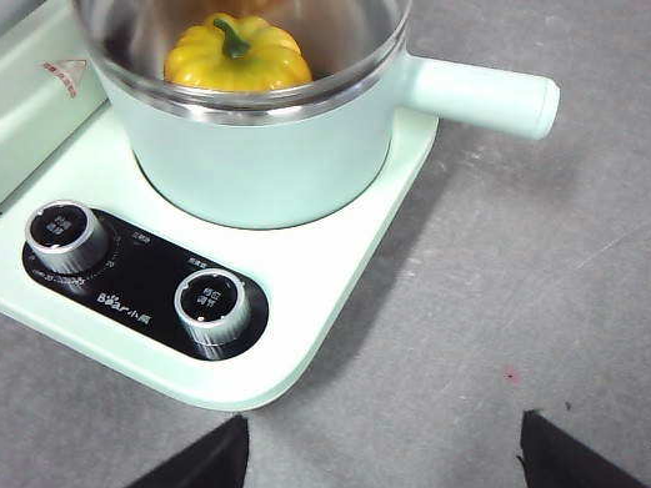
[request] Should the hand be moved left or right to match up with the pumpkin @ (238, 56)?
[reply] left
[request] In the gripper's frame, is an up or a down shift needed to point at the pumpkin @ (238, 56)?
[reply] up
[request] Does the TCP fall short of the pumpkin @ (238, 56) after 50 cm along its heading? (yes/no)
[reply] no
